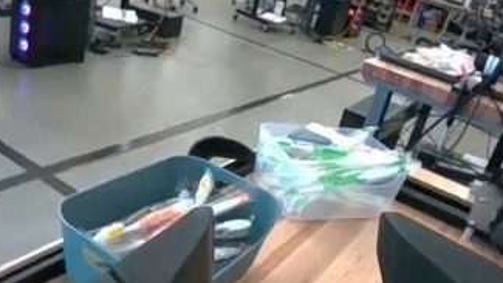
[request] how far is the hand from the teal bin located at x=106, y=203 at the finger tips
[reply] 409 mm
